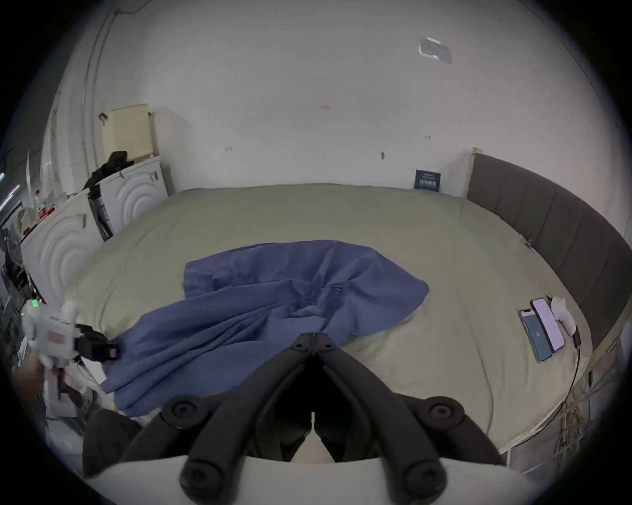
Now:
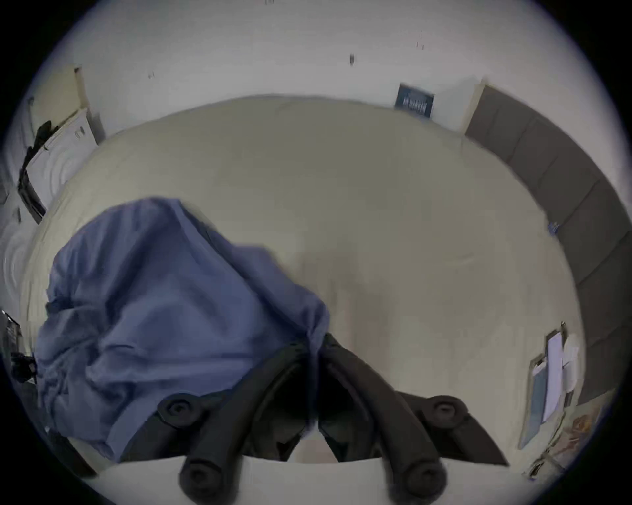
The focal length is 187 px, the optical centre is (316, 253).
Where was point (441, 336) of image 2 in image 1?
[450, 286]
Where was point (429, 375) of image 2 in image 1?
[449, 299]
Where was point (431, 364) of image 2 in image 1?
[448, 295]
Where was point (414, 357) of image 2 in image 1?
[440, 292]
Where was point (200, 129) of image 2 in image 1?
[298, 206]
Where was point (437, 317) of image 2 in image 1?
[446, 280]
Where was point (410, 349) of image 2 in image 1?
[437, 289]
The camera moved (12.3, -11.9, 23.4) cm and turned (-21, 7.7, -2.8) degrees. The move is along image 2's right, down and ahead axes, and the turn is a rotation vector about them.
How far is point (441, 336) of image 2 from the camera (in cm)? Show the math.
Same point in image 1: (450, 286)
Lens distortion: too large to triangulate
Estimated depth ≈ 13.2 cm
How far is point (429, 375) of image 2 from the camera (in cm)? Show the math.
Same point in image 1: (449, 299)
Lens distortion: too large to triangulate
Estimated depth ≈ 11.4 cm
